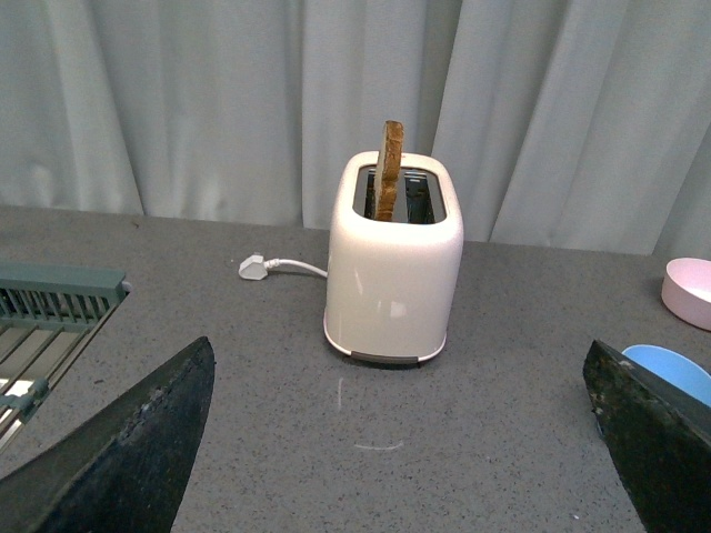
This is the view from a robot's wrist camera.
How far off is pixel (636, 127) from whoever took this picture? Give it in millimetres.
It's roughly 598 mm from the lens.
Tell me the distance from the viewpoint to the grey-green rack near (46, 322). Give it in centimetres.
I'd estimate 58.0 cm.
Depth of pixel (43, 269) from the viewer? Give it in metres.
That's 0.577 m.
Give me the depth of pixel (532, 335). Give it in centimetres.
Roughly 53.2 cm.
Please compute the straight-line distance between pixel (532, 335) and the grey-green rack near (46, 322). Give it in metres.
0.623 m
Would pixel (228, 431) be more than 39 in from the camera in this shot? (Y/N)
N.
